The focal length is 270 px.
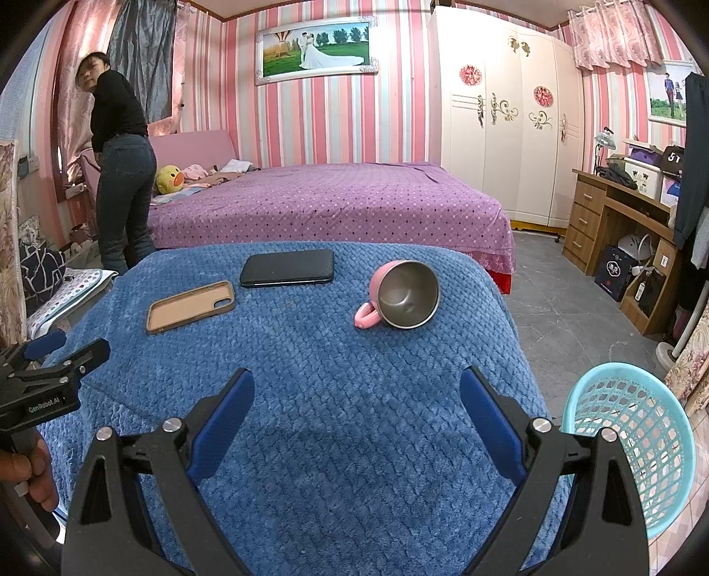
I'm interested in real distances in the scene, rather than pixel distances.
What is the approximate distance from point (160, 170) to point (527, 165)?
3089 millimetres

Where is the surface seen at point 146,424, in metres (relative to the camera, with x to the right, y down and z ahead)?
(-0.206, 0.131, 0.187)

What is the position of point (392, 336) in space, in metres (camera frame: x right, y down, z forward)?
(0.042, 0.052, 0.306)

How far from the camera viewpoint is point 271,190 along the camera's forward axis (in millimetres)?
1226

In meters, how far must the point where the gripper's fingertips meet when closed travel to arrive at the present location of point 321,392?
0.14

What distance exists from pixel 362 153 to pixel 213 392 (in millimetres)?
2868

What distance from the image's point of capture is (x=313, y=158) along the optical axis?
8.849 feet

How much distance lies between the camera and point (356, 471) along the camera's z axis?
0.578ft

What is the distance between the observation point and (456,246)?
1010mm

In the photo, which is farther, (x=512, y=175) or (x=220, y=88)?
(x=220, y=88)

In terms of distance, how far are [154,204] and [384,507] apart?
1866 millimetres

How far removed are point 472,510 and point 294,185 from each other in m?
1.41

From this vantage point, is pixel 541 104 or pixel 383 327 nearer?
pixel 383 327

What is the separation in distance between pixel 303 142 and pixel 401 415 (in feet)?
9.84

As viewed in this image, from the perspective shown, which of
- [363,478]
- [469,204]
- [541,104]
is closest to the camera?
[363,478]

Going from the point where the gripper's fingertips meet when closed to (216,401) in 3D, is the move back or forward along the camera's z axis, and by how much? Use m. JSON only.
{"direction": "back", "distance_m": 0.047}

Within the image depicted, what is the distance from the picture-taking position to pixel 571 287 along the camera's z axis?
1353 mm

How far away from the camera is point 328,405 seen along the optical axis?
0.763 feet

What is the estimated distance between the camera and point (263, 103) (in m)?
2.37

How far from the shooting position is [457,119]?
185.0 centimetres

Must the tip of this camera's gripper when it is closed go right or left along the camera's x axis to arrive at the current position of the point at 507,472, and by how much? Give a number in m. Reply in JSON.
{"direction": "right", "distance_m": 0.045}

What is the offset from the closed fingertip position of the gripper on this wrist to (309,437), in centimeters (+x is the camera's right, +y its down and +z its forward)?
(-3.9, 8.5, 7.4)

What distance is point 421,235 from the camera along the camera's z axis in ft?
3.30

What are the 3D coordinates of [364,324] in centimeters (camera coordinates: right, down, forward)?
(1.1, 3.9, 31.3)

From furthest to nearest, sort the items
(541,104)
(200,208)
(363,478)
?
(541,104), (200,208), (363,478)

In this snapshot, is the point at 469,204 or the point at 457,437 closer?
the point at 457,437

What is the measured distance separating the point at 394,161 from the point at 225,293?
2.71 meters
